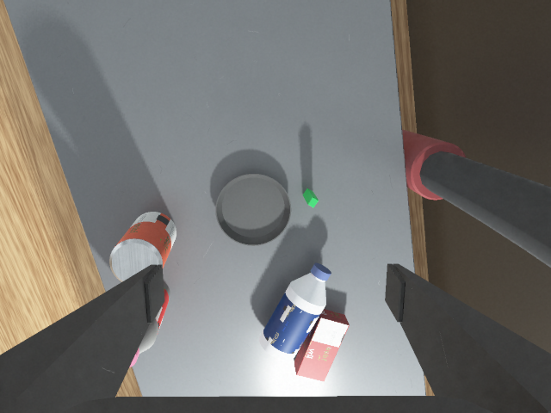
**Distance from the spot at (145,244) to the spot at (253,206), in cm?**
Approx. 18.1cm

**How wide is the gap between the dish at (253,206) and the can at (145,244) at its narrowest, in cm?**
Approx. 6.6cm

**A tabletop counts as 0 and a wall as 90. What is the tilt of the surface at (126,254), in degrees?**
Approx. 0°

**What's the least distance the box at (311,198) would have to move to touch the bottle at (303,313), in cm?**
Approx. 9.8cm

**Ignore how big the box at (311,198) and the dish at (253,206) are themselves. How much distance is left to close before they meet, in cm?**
Approx. 2.1cm

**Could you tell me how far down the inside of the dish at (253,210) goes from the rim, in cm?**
Approx. 1.4cm

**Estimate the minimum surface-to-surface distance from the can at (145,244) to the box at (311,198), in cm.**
Approx. 20.2cm

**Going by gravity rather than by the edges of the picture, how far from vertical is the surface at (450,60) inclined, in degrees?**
Approx. 0°

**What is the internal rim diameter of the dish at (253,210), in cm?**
Approx. 11.1cm

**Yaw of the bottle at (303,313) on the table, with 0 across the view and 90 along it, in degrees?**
Approx. 63°

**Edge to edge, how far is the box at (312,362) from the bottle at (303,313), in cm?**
Approx. 0.7cm

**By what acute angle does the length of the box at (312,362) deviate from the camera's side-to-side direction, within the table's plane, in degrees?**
Approx. 71°

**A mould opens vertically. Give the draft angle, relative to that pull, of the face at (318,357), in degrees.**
Approx. 90°

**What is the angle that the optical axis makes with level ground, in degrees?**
Approx. 73°

